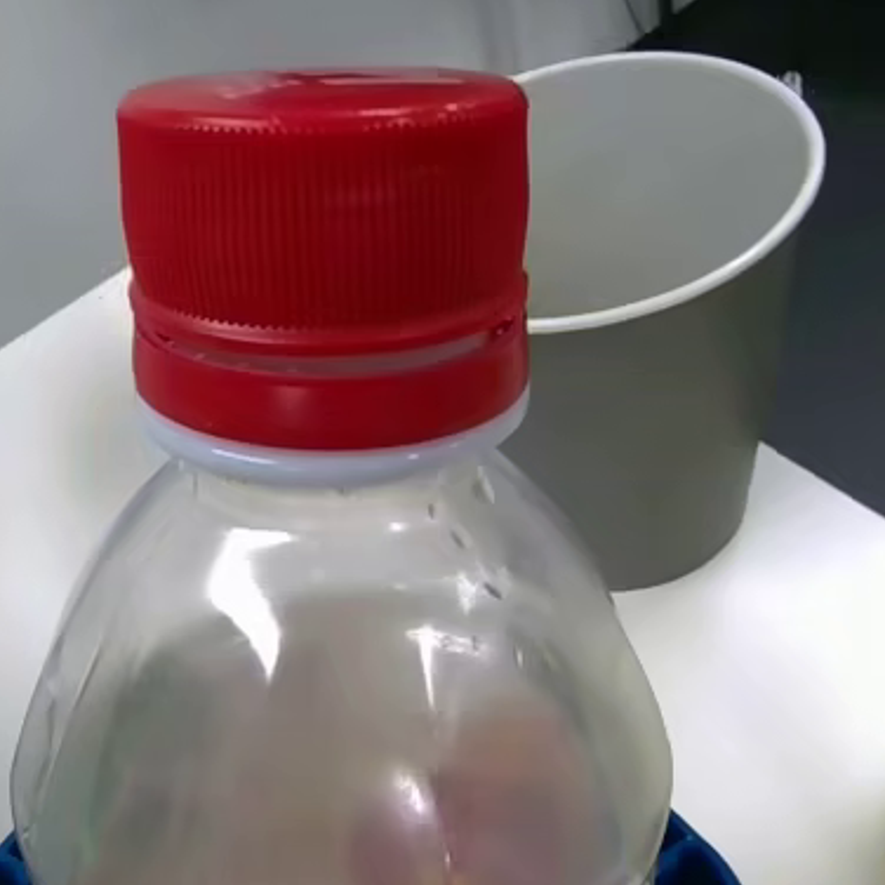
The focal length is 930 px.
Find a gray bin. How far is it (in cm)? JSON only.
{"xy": [693, 370], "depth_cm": 39.2}
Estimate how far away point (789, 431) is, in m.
1.480
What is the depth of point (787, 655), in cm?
48.7
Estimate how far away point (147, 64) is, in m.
1.656
